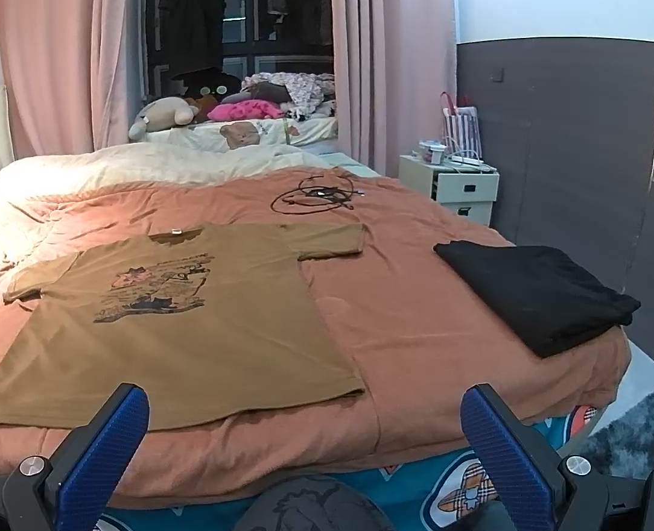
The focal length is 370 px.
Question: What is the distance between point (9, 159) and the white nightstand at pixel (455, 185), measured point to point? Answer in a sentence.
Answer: It comes to 2.24 m.

